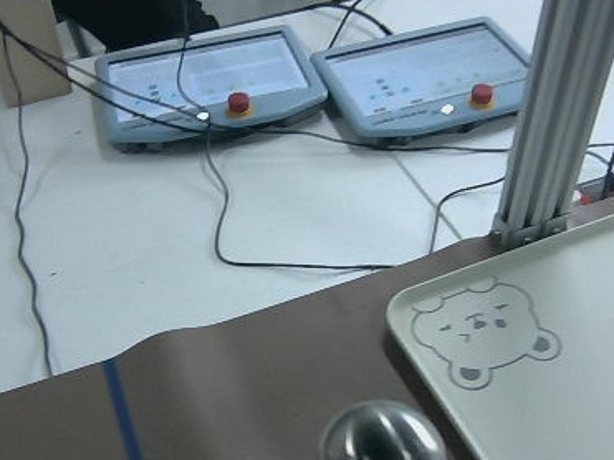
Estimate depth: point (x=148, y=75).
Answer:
Point (x=148, y=75) sits about 111.4 cm away.
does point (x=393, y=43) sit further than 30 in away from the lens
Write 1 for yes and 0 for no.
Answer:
1
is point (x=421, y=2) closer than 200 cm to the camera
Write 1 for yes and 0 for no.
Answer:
1
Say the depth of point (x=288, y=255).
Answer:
Somewhere near 87.1 cm.
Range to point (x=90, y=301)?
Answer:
Estimated at 82.4 cm.
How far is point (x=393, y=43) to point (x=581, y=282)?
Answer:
Approximately 59.0 cm.
